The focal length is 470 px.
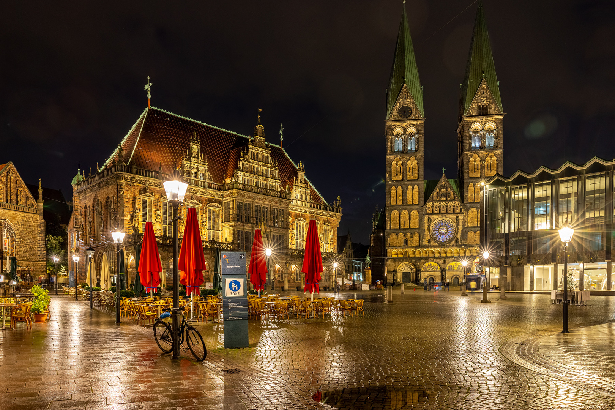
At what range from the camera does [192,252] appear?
16.5 m

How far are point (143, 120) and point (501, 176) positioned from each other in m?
38.9

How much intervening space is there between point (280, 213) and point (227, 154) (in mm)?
8807

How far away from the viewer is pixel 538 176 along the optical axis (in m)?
48.9

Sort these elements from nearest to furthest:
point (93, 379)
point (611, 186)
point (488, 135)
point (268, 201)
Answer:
point (93, 379)
point (611, 186)
point (268, 201)
point (488, 135)

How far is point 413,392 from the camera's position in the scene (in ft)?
24.2

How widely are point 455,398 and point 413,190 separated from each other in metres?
69.2

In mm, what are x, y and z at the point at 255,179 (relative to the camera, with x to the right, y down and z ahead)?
(-5543, -2700, 50594)

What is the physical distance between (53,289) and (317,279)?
4094 cm

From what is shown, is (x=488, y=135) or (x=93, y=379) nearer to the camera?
(x=93, y=379)

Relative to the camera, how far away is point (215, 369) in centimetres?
888

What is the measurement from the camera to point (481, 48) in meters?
75.1

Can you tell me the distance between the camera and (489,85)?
7456 cm

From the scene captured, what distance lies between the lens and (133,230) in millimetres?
39812

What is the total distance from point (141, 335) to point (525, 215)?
4588 cm

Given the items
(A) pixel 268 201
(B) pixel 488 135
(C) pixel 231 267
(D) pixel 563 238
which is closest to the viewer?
(C) pixel 231 267

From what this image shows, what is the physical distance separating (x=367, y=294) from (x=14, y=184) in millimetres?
36564

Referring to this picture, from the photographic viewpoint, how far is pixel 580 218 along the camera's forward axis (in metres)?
45.0

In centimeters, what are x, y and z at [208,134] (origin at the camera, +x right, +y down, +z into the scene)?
(-1092, -771, 5203)

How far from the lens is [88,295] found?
33875mm

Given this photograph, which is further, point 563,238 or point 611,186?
point 611,186

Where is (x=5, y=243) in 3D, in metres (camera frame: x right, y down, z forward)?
(-29.25, 3.73, 45.75)

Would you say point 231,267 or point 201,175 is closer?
point 231,267
